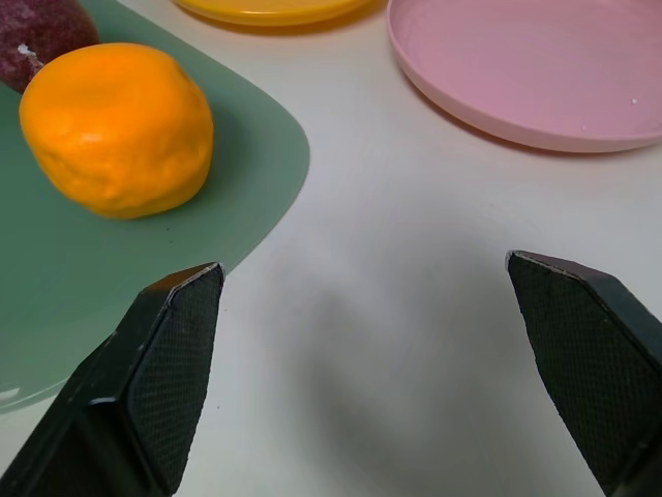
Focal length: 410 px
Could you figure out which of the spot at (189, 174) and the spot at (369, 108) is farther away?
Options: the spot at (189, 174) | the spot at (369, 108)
the spot at (369, 108)
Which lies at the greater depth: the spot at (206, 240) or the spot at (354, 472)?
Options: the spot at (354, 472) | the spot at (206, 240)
the spot at (206, 240)
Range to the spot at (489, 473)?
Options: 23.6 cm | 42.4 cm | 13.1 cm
13.1 cm
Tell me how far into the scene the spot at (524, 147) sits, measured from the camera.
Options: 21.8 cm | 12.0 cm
21.8 cm
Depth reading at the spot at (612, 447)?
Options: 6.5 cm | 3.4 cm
6.5 cm
